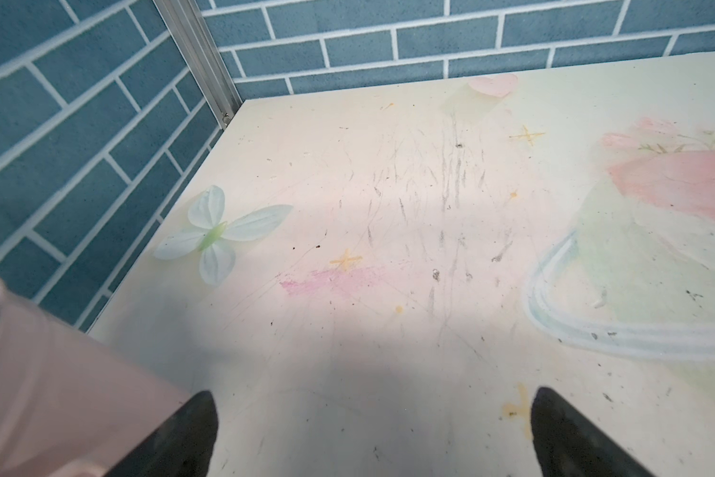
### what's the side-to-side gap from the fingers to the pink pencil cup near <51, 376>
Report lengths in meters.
left: 0.105 m

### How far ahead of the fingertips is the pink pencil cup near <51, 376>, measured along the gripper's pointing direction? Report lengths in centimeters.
0.8 cm

